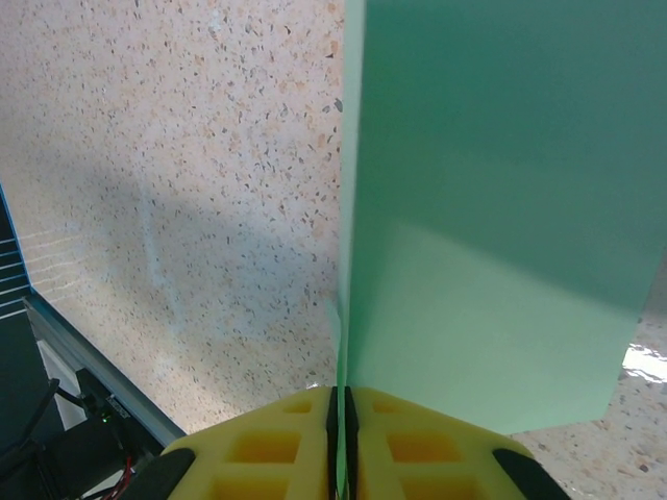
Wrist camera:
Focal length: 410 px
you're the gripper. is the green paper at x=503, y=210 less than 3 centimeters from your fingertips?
nope
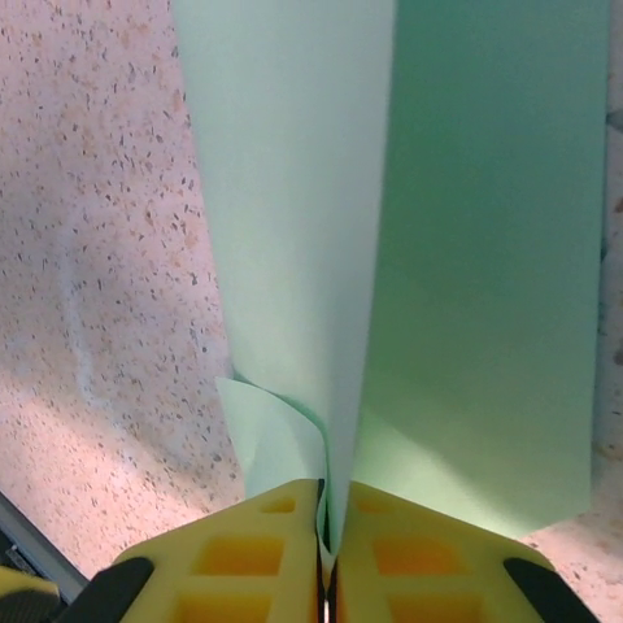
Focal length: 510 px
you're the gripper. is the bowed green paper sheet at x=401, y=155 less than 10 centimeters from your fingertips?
yep
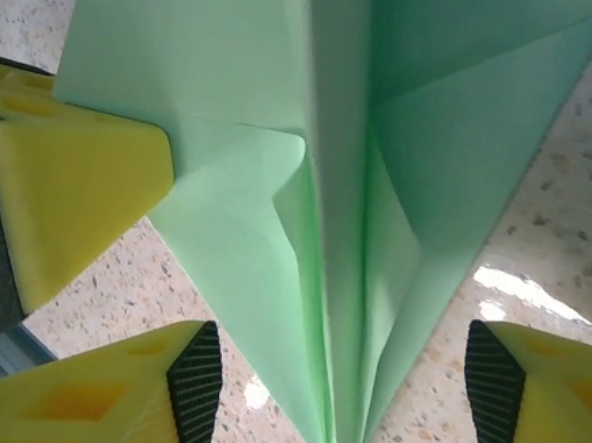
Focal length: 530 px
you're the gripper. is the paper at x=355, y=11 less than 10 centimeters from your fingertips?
yep
